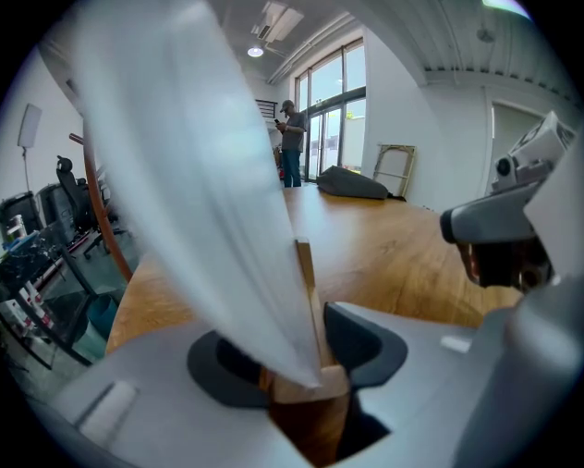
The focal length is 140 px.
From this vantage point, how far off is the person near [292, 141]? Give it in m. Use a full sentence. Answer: The person near [292, 141] has a depth from the camera of 1.883 m.
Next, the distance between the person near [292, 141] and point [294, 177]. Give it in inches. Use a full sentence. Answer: distance from the person near [292, 141] to point [294, 177] is roughly 22.6 in
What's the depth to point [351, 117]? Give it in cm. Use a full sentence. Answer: Seen from the camera, point [351, 117] lies at a depth of 284.1 cm.
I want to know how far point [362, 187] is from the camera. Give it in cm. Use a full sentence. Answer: In this image, the depth of point [362, 187] is roughly 57.3 cm.
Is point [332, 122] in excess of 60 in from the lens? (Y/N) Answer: Y
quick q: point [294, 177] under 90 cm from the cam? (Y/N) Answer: N
